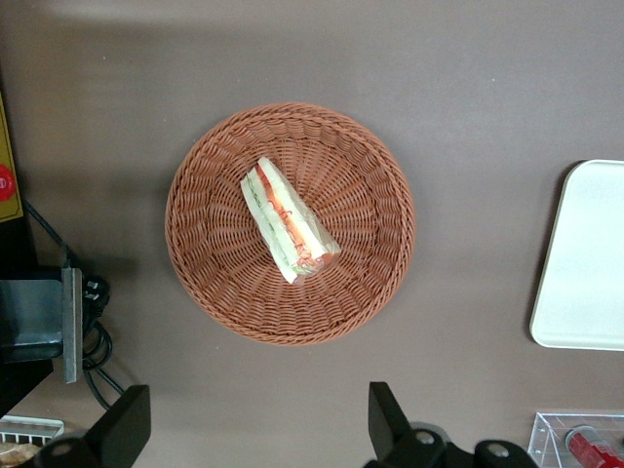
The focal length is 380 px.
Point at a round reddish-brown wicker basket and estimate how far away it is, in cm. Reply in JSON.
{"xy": [361, 283], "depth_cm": 49.5}
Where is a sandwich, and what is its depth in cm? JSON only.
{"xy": [290, 220], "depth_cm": 39.2}
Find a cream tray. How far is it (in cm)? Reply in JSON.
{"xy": [590, 253], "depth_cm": 51.1}
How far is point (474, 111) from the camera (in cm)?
46.2
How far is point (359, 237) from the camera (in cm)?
48.7
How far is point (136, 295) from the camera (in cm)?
52.4
